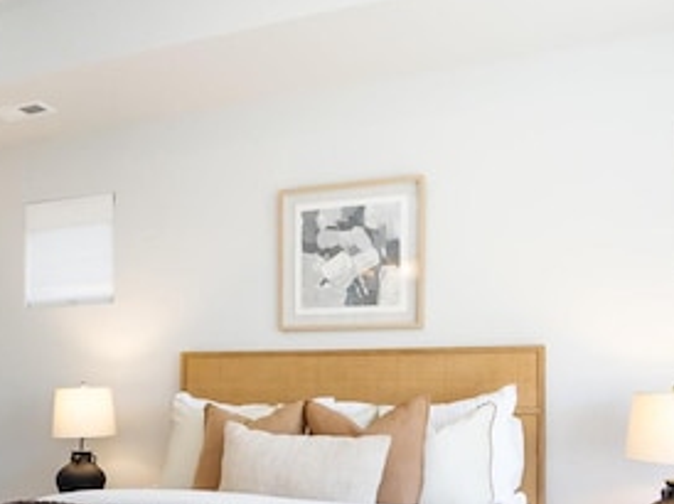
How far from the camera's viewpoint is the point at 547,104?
336cm

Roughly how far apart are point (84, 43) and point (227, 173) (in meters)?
0.86

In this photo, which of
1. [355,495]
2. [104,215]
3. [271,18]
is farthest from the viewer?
[104,215]

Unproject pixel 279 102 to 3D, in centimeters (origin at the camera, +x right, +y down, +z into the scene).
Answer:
(-28, -65, 365)

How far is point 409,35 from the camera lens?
3142mm

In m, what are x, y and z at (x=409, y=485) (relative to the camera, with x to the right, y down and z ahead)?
(0.23, 0.75, 2.48)

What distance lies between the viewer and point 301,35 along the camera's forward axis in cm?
306

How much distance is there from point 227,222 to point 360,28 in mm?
1046

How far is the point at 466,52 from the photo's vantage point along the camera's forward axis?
3.34 meters

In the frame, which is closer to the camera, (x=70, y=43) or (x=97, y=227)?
(x=70, y=43)

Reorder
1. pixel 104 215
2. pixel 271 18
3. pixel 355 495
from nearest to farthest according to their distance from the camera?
pixel 355 495
pixel 271 18
pixel 104 215

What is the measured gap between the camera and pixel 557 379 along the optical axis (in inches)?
124

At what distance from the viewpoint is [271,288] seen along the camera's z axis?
3.53 metres

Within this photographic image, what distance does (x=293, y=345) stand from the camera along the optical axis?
3454 mm

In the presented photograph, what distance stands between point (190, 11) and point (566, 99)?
1472mm

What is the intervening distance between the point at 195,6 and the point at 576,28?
1.38 metres

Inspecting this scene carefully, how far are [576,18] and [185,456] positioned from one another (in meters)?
2.10

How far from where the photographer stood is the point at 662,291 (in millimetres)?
3136

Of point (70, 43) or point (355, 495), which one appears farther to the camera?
point (70, 43)

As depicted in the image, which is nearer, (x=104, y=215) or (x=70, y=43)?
(x=70, y=43)

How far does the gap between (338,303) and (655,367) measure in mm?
1209

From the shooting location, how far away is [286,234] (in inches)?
139

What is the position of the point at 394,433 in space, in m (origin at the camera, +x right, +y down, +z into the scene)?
(0.19, 0.61, 2.61)
